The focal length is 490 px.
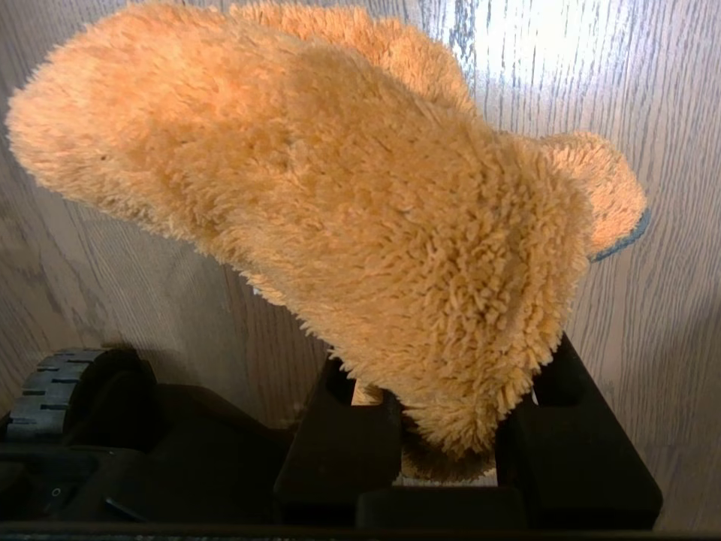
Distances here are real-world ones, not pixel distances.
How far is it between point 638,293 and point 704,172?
0.415 feet

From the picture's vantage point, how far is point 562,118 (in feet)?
1.30

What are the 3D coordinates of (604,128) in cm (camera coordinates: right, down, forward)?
(21.0, -12.2, 39.6)

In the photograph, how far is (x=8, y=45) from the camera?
439 mm

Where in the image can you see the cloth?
(369,218)

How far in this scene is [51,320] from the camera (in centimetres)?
55.9

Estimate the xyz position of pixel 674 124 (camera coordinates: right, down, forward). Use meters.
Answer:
(0.268, -0.125, 0.390)

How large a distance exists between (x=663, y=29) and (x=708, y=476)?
1.694 ft

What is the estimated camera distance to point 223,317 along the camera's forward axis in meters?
0.53

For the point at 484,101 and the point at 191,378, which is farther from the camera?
the point at 191,378

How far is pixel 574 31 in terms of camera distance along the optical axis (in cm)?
37.1

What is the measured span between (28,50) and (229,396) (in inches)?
15.18

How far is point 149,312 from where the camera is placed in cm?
54.0

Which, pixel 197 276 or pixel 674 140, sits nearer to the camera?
pixel 674 140

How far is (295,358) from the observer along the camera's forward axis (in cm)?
54.0

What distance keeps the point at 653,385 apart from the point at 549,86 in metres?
0.34

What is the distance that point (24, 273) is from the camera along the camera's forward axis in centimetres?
53.8
